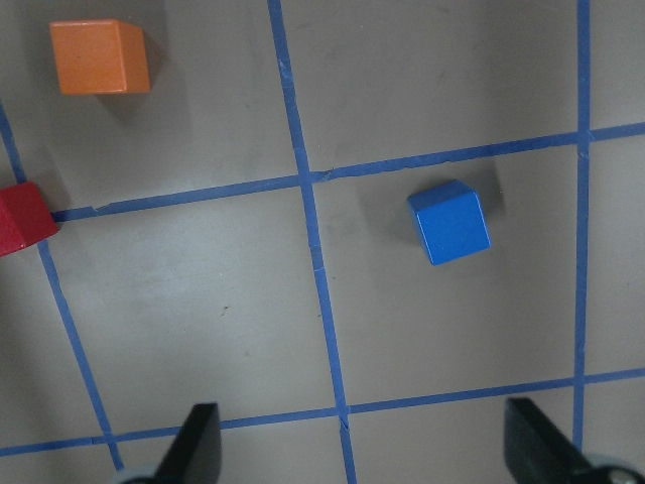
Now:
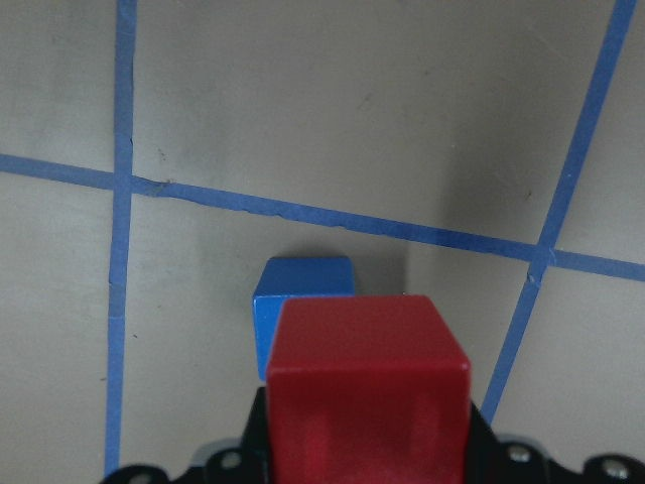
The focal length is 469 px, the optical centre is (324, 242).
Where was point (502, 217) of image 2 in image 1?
[549, 120]
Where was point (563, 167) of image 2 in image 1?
[578, 76]
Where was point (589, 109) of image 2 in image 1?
[582, 34]
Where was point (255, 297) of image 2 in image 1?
[417, 213]
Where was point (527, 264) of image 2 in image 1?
[575, 146]
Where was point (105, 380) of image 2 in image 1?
[320, 315]
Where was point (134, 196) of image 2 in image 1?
[314, 185]
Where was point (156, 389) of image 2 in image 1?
[355, 311]
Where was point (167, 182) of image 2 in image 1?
[332, 168]
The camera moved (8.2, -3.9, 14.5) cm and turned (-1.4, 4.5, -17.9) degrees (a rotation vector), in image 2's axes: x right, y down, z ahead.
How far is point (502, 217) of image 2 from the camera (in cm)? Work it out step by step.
In image 1: (549, 120)
Lens distortion: small
With the camera's turn undone = (549, 120) rotated by (1.4, -4.5, 17.9) degrees = (534, 180)
Disparity in y = 180 - 217 = -37 px
Pixels from centre = 180 - 242 = -62 px
Depth = (focal length * move down - pixels from centre * move ahead) / disparity = (469 * (-3.9) - (-62) * 14.5) / (-37) = (-1829.1 - (-899)) / (-37) = -930.1 / (-37) = 25.1 cm
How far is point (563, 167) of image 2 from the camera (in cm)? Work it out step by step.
In image 1: (578, 76)
Lens distortion: small
With the camera's turn undone = (578, 76) rotated by (1.4, -4.5, 17.9) degrees = (573, 148)
Disparity in y = 148 - 167 = -19 px
Pixels from centre = 148 - 242 = -94 px
Depth = (focal length * move down - pixels from centre * move ahead) / disparity = (469 * (-3.9) - (-94) * 14.5) / (-19) = (-1829.1 - (-1363)) / (-19) = -466.1 / (-19) = 24.5 cm
